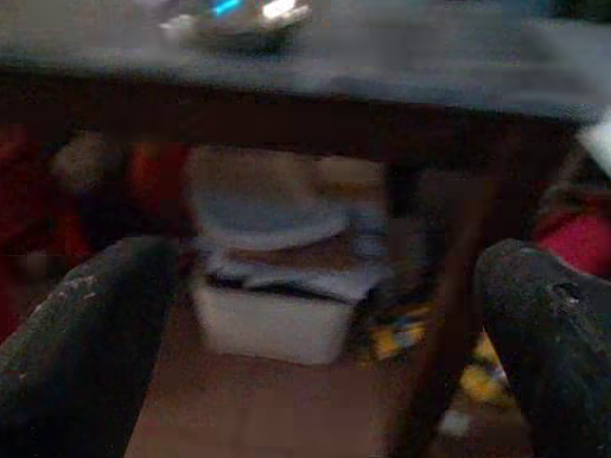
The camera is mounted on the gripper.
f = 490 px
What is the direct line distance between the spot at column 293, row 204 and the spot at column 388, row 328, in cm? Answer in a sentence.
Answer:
The spot at column 388, row 328 lies at a distance from the spot at column 293, row 204 of about 32.4cm.
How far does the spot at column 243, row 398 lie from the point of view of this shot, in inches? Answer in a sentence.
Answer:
From the lens, the spot at column 243, row 398 is about 38.0in away.
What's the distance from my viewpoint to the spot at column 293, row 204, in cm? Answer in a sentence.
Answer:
From the lens, the spot at column 293, row 204 is about 94.9cm away.
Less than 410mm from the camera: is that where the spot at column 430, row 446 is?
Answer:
no
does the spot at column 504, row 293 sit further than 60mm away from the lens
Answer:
yes
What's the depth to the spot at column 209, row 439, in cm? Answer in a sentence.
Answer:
The camera is separated from the spot at column 209, row 439 by 89.7cm.
